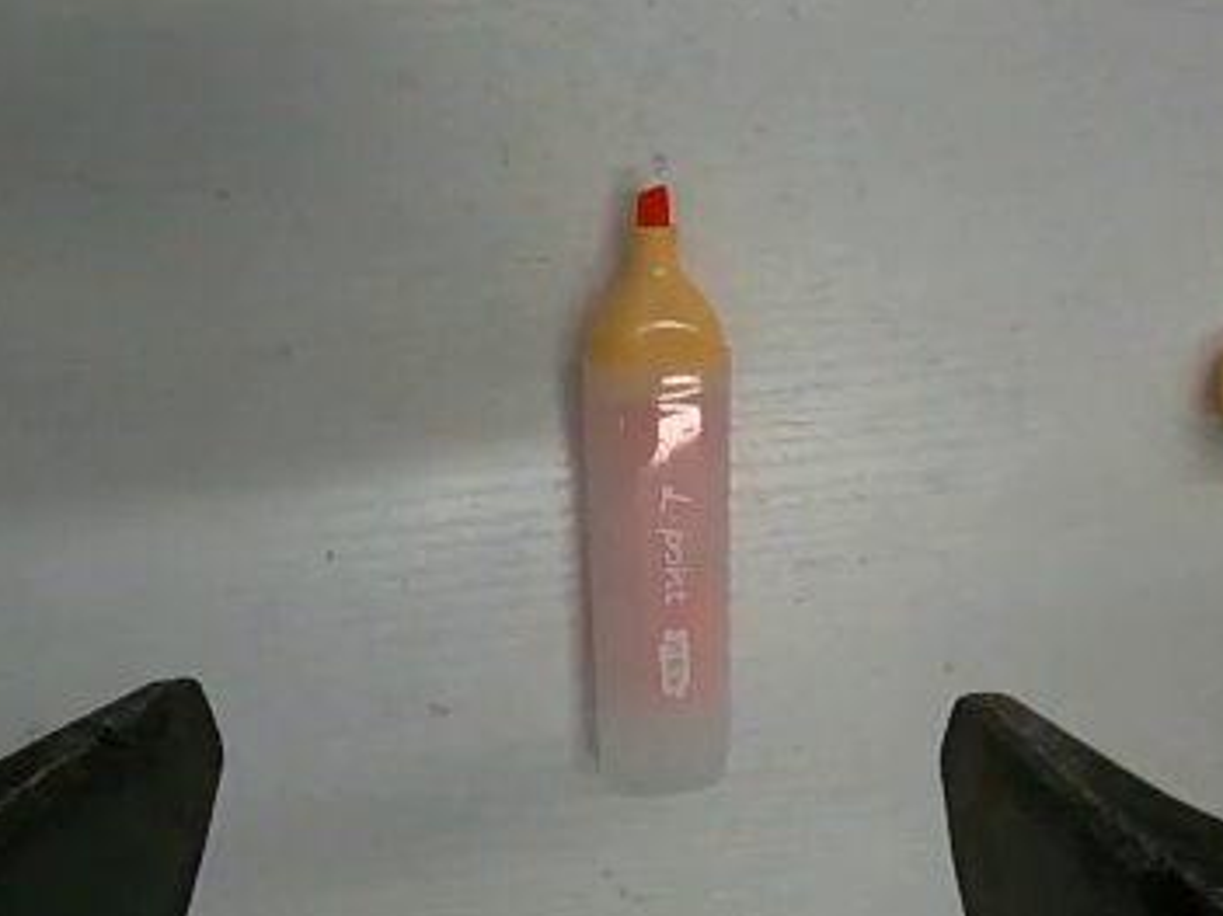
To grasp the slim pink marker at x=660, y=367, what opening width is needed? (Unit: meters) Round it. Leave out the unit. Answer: 0.02
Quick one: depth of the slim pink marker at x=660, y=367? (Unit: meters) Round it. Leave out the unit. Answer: 0.21
